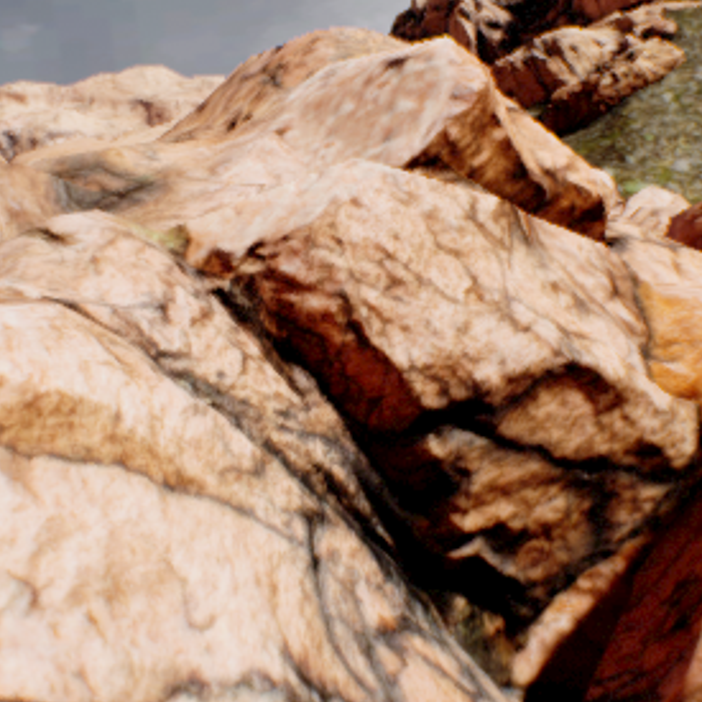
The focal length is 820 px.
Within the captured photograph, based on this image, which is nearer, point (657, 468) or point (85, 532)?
point (85, 532)

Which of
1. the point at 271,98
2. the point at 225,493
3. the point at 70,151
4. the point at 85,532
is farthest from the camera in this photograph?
the point at 70,151

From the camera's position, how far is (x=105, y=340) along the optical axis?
36.9ft

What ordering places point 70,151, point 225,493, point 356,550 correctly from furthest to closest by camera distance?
point 70,151
point 356,550
point 225,493

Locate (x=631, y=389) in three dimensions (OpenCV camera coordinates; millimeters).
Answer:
(4612, 583, 14384)

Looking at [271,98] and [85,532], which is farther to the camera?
[271,98]

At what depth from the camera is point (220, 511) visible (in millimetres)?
10626

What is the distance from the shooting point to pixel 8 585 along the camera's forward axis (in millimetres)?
7491

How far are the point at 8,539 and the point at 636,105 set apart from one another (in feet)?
213

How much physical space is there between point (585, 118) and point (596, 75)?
3.69 metres

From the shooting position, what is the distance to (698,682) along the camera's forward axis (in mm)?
10809

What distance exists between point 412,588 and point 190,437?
502cm

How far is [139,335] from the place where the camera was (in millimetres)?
12095

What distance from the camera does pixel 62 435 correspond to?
9.11 meters

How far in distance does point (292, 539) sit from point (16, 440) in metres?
4.35

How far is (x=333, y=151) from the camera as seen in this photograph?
18.8m

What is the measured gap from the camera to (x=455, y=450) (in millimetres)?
13788

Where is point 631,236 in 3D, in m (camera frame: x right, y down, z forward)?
(7.32, -3.13, 22.49)

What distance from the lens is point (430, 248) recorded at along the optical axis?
46.9ft

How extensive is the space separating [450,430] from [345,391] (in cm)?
181

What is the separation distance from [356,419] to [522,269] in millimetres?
4334

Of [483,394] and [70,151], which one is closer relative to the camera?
[483,394]

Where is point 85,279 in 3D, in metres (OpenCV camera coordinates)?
(-4.34, -1.18, 12.81)
